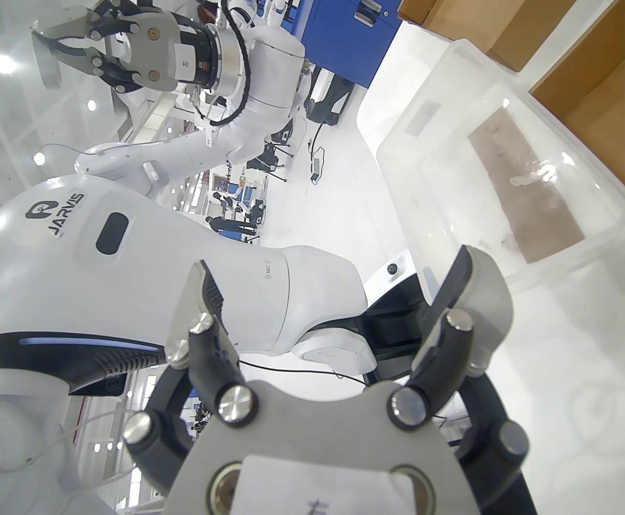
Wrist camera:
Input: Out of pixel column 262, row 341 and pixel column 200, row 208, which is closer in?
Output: Pixel column 262, row 341.
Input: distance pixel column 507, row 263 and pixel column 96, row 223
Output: About 52.3 cm.
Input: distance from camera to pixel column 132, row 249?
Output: About 29.8 cm.
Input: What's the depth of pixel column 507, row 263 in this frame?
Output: About 29.7 cm.
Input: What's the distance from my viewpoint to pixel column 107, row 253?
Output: About 27.0 cm.
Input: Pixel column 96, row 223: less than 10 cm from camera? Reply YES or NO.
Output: NO.
